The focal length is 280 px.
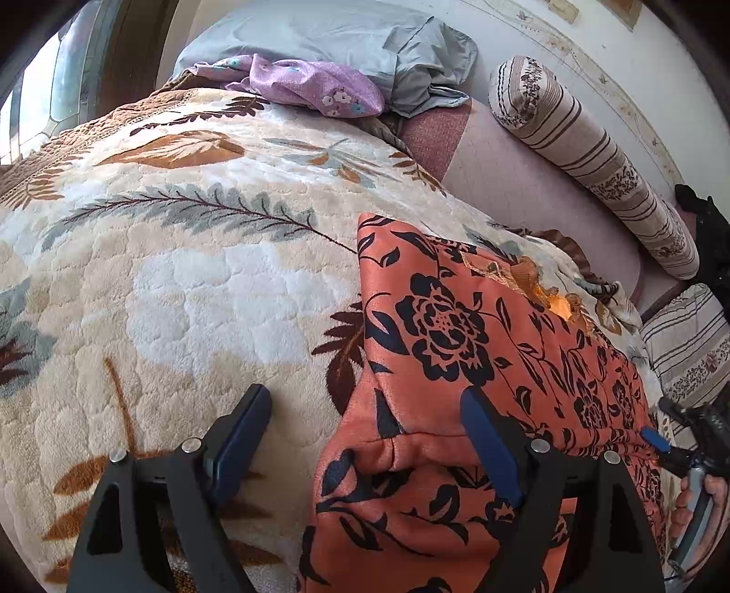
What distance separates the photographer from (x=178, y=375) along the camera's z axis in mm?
95

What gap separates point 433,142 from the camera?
412 mm

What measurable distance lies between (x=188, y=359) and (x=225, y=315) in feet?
0.098

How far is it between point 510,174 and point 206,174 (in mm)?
480

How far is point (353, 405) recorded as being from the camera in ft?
0.359

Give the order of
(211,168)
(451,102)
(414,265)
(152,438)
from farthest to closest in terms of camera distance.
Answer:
(451,102), (211,168), (414,265), (152,438)

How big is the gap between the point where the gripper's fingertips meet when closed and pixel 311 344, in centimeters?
3.3

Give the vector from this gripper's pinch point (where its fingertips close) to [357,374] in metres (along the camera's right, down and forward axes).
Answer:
(-0.003, -0.004, 0.007)

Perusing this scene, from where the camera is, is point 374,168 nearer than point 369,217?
No

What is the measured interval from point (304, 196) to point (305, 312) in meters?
0.124

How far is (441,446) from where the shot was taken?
10.2cm

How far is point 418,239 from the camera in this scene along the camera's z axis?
0.654 feet

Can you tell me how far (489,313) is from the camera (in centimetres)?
18.6

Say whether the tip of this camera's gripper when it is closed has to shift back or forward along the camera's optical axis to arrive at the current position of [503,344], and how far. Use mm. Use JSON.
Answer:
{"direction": "forward", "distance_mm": 44}

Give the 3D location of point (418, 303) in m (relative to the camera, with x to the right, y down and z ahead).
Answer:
(0.030, -0.006, 0.154)

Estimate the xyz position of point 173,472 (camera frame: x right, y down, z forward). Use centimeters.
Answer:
(-5.3, 4.4, 5.5)

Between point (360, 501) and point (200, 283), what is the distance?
0.126 m

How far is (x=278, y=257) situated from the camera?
16.6cm

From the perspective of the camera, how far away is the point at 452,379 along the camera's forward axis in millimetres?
129

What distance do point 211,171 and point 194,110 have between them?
231mm

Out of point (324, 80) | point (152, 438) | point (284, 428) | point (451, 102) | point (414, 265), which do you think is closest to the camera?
point (152, 438)

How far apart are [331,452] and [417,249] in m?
0.146

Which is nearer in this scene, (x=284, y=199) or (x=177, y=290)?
(x=177, y=290)

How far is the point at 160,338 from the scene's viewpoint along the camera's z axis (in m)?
0.101

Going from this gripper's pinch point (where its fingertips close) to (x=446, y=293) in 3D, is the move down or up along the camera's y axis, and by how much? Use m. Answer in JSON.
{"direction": "up", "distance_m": 0.048}

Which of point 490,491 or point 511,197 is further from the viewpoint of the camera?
point 511,197

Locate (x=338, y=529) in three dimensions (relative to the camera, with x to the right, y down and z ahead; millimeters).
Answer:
(-9, 73, 74)
